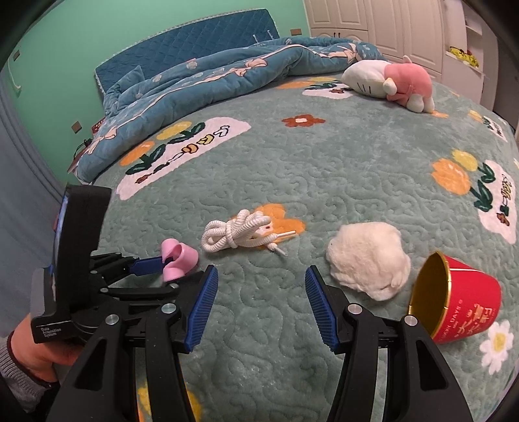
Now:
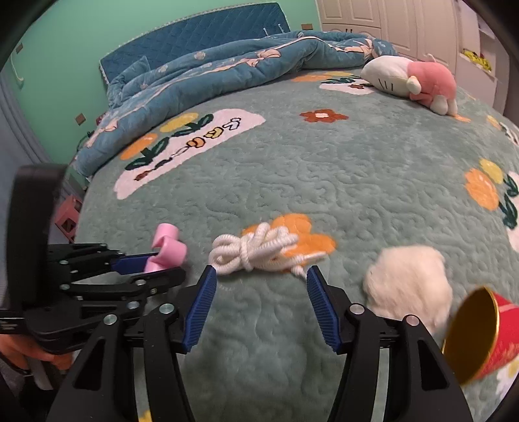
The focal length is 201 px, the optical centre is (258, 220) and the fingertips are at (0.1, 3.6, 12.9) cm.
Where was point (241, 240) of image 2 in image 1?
[227, 223]
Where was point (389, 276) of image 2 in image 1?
[346, 246]
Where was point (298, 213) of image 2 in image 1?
[275, 203]
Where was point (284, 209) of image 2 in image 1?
[263, 201]
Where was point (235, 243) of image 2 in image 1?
[222, 226]
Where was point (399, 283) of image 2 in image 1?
[354, 251]
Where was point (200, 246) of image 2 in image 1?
[195, 234]
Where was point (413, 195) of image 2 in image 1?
[376, 184]
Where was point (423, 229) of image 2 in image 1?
[385, 211]
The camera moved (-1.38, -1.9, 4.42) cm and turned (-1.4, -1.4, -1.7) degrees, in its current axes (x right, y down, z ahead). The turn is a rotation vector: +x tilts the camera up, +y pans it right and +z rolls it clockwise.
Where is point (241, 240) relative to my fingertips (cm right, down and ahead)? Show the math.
In image 1: (227, 223)
Lens distortion: small
With the camera's turn undone = (227, 223) rotated by (1.4, 1.4, 1.7) degrees = (232, 217)
Parallax in y = 217 - 240 = -23 px
Pixels from centre = 217 - 220 = -3 px
Depth = (focal length * move down - pixels from centre * move ahead) / parallax = (201 * (-1.9) - (-3) * 4.42) / (-23) = (-381.9 - (-13.26)) / (-23) = -368.64 / (-23) = 16.0 cm
Right of the camera = (x - centre x) * depth / focal length = (241 - 258) * 16.0 / 201 = -1.4 cm
Down from the camera = (y - centre y) * depth / focal length = (240 - 220) * 16.0 / 201 = 1.6 cm
From the fingertips = (right, down, depth) - fingertips = (-1.4, 1.6, 16.0) - (0.1, 3.6, 12.9) = (-1.5, -2.0, 3.1) cm
Is that point where the fingertips would close? no
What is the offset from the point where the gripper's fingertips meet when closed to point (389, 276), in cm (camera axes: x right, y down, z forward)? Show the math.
In image 1: (346, 246)
Lens distortion: too large to triangulate
Depth ~ 11.9 cm
Right of the camera ~ 9.5 cm
Down from the camera ~ 4.1 cm
From the fingertips = (right, down, depth) - fingertips = (9.5, 4.1, 11.9) - (0.1, 3.6, 12.9) = (9.4, 0.5, -1.0) cm
Is that point where the fingertips would close? no
